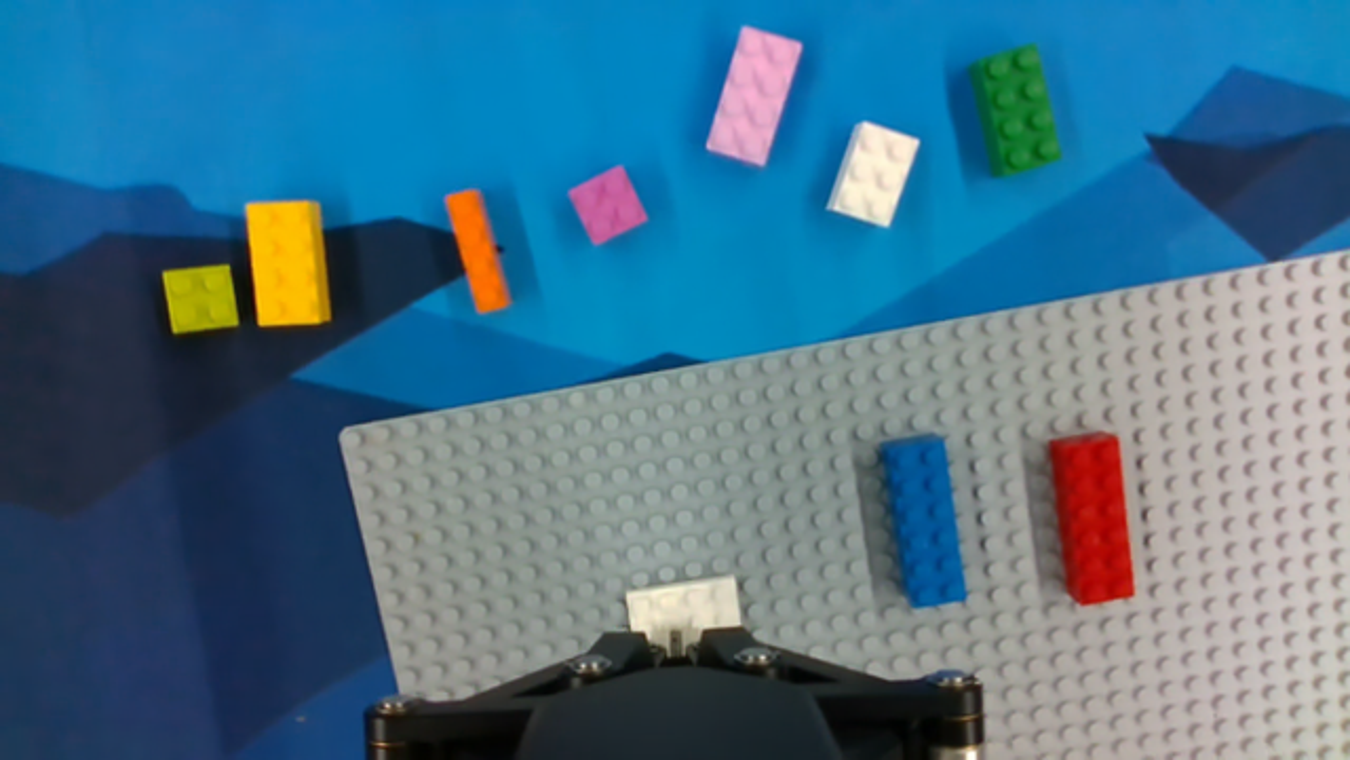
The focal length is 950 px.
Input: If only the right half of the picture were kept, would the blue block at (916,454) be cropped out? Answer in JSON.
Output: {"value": "no"}
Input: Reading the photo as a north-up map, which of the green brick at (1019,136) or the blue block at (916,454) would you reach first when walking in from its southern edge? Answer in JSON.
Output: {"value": "the blue block"}
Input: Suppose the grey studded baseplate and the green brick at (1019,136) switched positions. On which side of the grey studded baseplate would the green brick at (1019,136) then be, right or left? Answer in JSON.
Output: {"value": "left"}
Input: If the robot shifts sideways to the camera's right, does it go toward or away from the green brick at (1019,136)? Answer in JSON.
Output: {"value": "toward"}
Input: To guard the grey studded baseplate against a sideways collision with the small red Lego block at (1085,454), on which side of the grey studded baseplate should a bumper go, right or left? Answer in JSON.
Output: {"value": "right"}
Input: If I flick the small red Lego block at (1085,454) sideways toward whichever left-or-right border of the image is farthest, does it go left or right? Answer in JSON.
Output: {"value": "left"}
